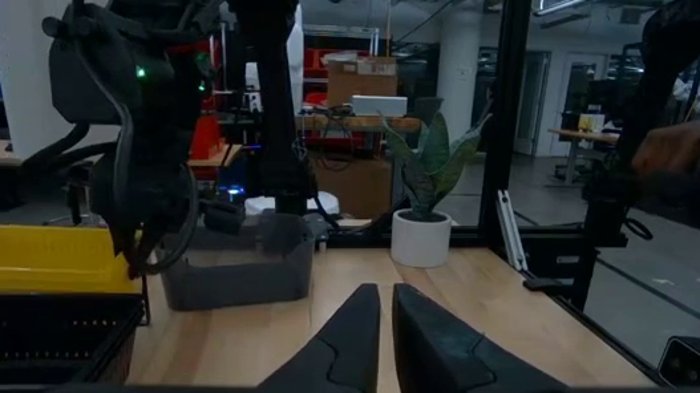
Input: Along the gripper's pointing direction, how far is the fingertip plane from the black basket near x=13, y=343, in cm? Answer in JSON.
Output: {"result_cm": 20.7}
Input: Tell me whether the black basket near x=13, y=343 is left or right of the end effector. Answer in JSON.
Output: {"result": "left"}
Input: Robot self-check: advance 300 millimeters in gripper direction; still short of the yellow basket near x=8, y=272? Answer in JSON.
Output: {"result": false}
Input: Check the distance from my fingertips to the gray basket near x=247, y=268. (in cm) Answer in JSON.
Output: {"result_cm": 44.3}
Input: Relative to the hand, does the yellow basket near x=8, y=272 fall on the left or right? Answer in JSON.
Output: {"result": "left"}
